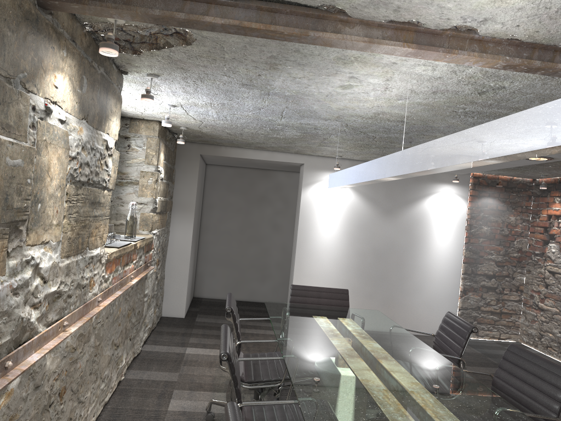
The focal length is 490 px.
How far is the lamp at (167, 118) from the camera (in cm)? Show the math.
Opposite edges: (170, 104), (166, 127)
Physical span ≈ 17.9 cm
Span in the image = √((170 − 166)² + (127 − 104)²) = 23 px
Distance = focal length × physical span ÷ span in the image = 490 × 17.9 ÷ 23 = 381.3 cm
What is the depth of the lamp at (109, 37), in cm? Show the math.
Opposite edges: (114, 19), (107, 56)
Physical span ≈ 15.7 cm
Span in the image = √((114 − 107)² + (56 − 19)²) = 38 px
Distance = focal length × physical span ÷ span in the image = 490 × 15.7 ÷ 38 = 202.4 cm
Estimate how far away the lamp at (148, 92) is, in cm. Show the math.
Opposite edges: (153, 73), (146, 103)
Physical span ≈ 17.9 cm
Span in the image = √((153 − 146)² + (103 − 73)²) = 31 px
Distance = focal length × physical span ÷ span in the image = 490 × 17.9 ÷ 31 = 282.9 cm
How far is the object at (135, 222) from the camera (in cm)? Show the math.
Opposite edges: (135, 203), (135, 237)
Physical span ≈ 28.1 cm
Span in the image = 237 − 203 = 34 px
Distance = focal length × physical span ÷ span in the image = 490 × 28.1 ÷ 34 = 405.0 cm
